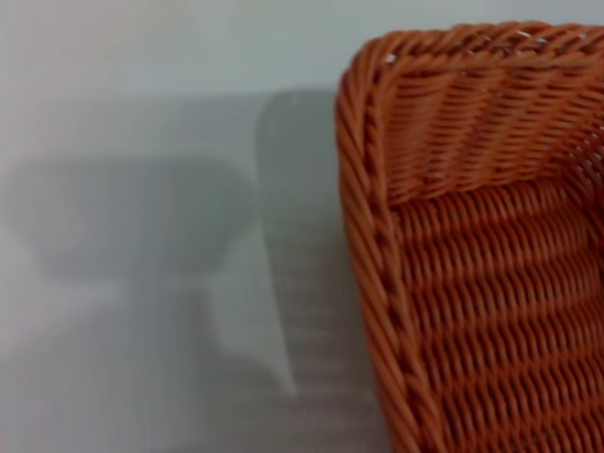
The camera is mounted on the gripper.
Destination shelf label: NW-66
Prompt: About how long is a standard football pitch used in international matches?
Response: It is usually about 100 to 110 metres long.

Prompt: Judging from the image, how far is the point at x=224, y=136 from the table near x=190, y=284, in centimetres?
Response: 7.8 cm

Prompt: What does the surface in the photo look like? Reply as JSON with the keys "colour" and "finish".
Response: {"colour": "pale grey-white", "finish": "smooth, with soft shadows across it"}

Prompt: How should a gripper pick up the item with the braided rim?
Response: Grip it firmly but gently by the rim, and keep it level as you lift so the weave isn't crushed.

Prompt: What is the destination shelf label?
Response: NW-66

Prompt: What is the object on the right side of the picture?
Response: It is an orange-brown woven basket.

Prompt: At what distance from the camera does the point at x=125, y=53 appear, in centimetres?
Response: 28.8 cm

